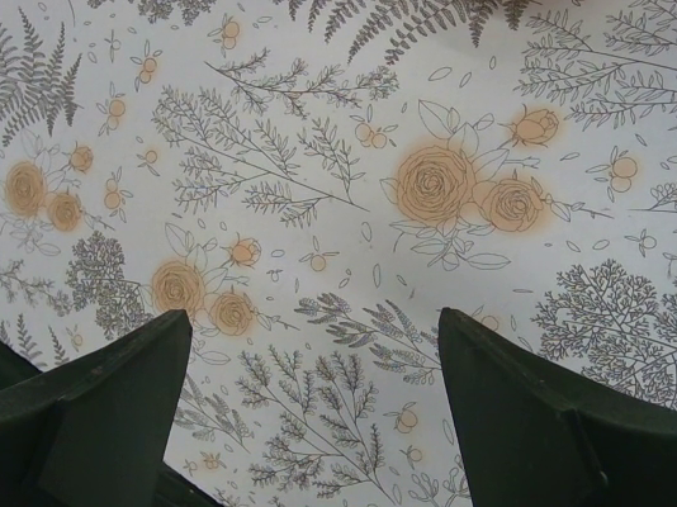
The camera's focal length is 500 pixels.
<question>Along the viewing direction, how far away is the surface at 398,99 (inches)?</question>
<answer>It's roughly 10.5 inches from the lens.</answer>
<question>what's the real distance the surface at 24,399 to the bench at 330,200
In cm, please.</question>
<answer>Just about 21.5 centimeters.</answer>
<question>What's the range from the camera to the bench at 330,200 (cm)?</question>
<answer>It's 28.1 centimeters away.</answer>
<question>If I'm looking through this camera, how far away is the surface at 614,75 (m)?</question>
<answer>Roughly 0.237 meters from the viewpoint.</answer>
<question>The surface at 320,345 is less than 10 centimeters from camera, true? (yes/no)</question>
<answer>no</answer>
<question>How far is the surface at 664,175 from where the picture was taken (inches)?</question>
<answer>I'd say 9.2 inches.</answer>
